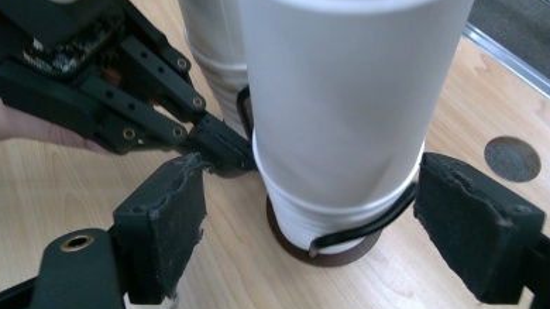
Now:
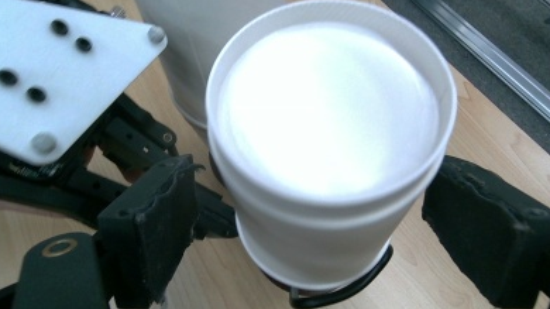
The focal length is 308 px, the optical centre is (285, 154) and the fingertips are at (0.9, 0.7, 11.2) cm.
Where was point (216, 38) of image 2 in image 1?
out of view
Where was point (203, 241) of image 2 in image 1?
[218, 216]
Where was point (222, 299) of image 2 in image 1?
[238, 274]
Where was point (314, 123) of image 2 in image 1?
out of view
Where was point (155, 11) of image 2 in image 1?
out of view
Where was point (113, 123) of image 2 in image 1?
[128, 39]
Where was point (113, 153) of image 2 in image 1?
[128, 83]
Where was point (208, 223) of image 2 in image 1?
[223, 151]
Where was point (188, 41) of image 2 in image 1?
out of view
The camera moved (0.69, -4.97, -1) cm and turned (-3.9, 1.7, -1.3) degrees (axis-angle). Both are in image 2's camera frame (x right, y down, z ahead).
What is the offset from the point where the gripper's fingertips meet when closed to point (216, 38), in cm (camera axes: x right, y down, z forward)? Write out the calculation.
Same point in image 1: out of view, so can't triangulate
Estimated depth ≈ 13.6 cm
Right of the camera = (x − centre x) × depth ÷ focal length = (216 − 285) × 13.6 ÷ 308 = -3.0 cm
Down from the camera = (y − centre y) × depth ÷ focal length = (38 − 154) × 13.6 ÷ 308 = -5.1 cm
Offset = (right, down, depth) − fingertips = (-3.0, -5.1, 13.6) − (0.9, 0.7, 11.2) = (-3.9, -5.8, 2.4) cm
Would the fingertips close on that exact spot? no
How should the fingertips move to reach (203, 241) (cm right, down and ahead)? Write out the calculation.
Same point in image 1: (218, 216)
Lens distortion: small
Without the rotation = (218, 216) rotated by (3.9, -1.7, 1.3) degrees = (208, 193)
Parallax in y = 193 − 241 = -48 px
Pixels from centre = 193 − 154 = 39 px
Depth = (focal length × move down − pixels from centre × move ahead) ÷ parallax = (308 × (-4.97) − 39 × (-1)) ÷ (-48) = (-1530.76 − (-39)) ÷ (-48) = -1491.76 ÷ (-48) = 31.1 cm
Right of the camera = (x − centre x) × depth ÷ focal length = (203 − 285) × 31.1 ÷ 308 = -8.3 cm
Down from the camera = (y − centre y) × depth ÷ focal length = (241 − 154) × 31.1 ÷ 308 = 8.8 cm
Offset = (right, down, depth) − fingertips = (-8.3, 8.8, 31.1) − (0.9, 0.7, 11.2) = (-9.2, 8.1, 19.9) cm
Would the fingertips close on that exact spot? no
